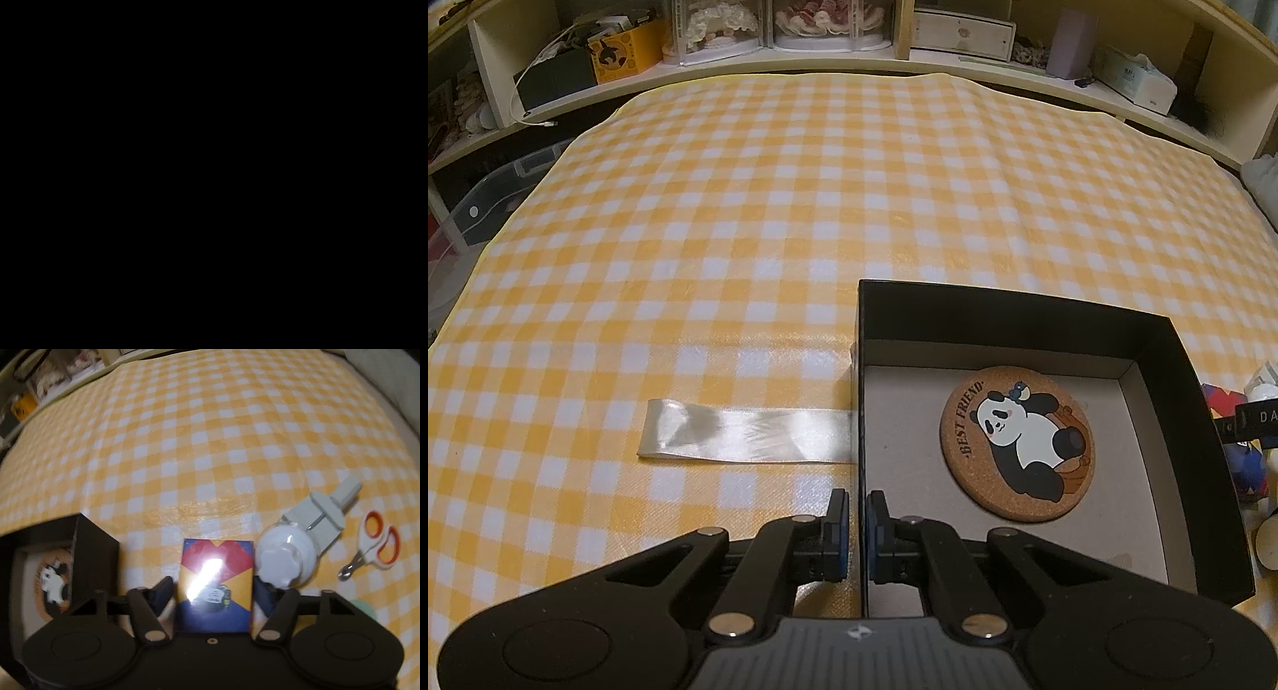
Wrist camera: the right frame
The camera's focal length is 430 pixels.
Distance between the black open-topped box at column 1030, row 326 and the surface at column 609, row 381 please
[cm]
Answer:
Roughly 25.7 centimeters.
Which object has the greater depth, the round cork coaster at column 1018, row 446 or the surface at column 1045, row 114?
Answer:
The farther one is the surface at column 1045, row 114.
Relative to the camera, is the desk at column 744, row 239 nearer than the black open-topped box at column 1030, row 326? True or false?
Answer:
false
